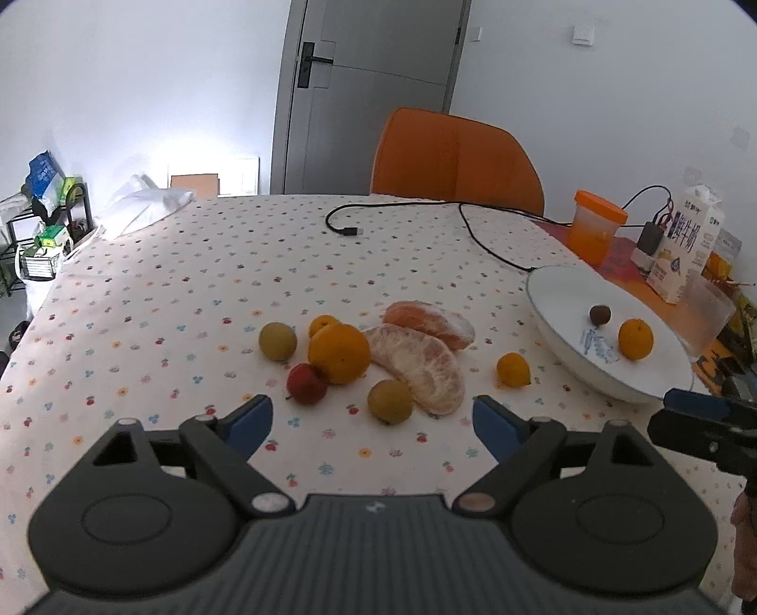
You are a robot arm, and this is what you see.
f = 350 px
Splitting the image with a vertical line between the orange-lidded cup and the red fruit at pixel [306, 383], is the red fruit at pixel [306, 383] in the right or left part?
left
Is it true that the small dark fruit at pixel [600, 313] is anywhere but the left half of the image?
yes
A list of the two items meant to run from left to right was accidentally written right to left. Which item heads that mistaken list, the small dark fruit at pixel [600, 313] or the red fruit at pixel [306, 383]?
the small dark fruit
